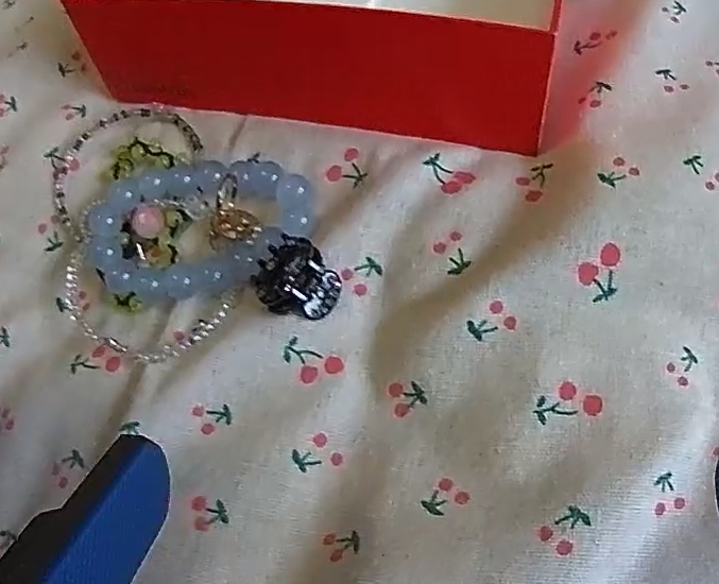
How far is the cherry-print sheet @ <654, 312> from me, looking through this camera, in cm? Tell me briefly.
About 17.9 centimeters.
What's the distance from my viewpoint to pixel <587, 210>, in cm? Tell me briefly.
About 19.1 centimeters from the camera.
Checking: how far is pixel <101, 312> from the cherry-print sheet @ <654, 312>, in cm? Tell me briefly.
17.9 centimeters or so.
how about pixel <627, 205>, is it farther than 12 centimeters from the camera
Yes.
